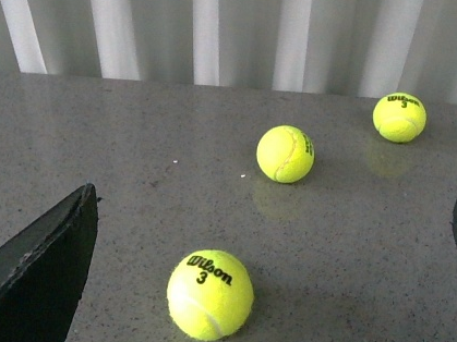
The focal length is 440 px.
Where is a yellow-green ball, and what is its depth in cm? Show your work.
Position in the image: (400, 111)
Edge pixels: (373, 117), (425, 117)
Size in the image = 425 - 373 = 52 px
True size ≈ 6.8 cm
Distance from the camera = focal length · true size / size in the image = 440 · 6.8 / 52 = 57.5 cm
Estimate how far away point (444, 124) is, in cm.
66.1
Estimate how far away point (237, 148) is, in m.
0.576
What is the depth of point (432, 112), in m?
0.692
